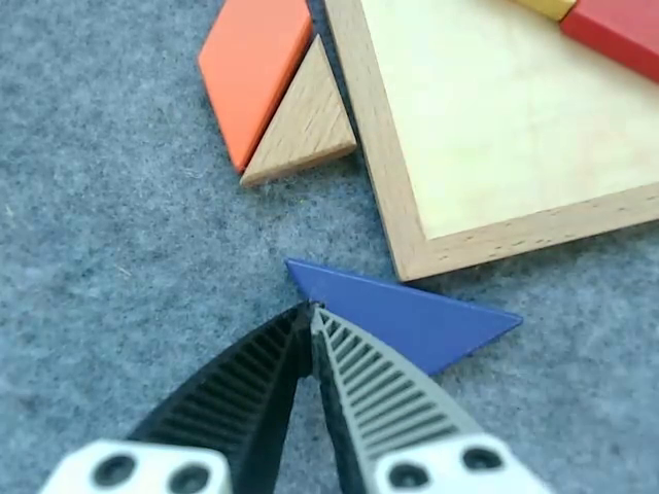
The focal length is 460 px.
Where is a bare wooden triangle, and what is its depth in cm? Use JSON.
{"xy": [303, 129], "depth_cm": 12.7}
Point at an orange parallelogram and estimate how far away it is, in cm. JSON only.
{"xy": [255, 66], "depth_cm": 12.9}
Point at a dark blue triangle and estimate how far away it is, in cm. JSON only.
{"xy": [412, 319], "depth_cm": 12.1}
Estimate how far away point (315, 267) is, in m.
0.124
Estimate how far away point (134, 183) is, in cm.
13.7
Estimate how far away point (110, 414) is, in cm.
13.2
